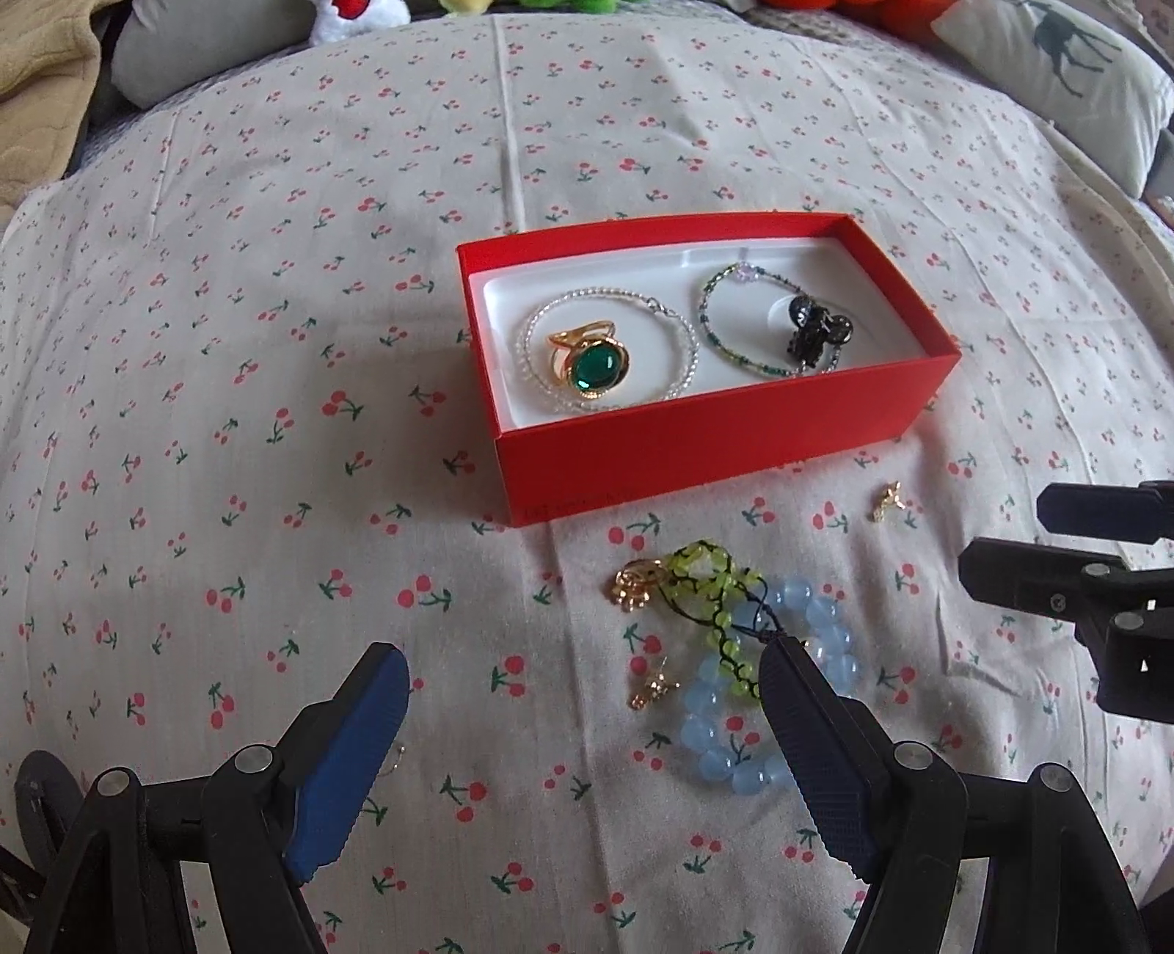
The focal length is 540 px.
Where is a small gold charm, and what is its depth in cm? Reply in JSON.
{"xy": [633, 584], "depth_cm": 18.3}
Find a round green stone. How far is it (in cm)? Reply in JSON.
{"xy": [596, 369], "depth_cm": 16.9}
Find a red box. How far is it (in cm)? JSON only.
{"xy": [572, 465], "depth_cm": 16.5}
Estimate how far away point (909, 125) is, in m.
0.35
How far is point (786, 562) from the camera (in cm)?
18.9
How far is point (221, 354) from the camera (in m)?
0.22
